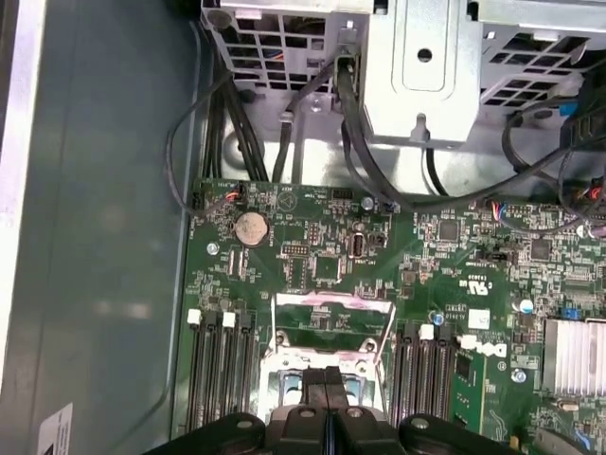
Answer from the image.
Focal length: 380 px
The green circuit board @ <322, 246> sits 235 mm from the camera.
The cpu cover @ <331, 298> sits 233 mm from the camera.
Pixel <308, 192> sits 237 mm from the camera.
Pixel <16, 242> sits 89 mm from the camera.
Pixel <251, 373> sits 230 mm from the camera.
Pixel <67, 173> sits 120 mm from the camera.
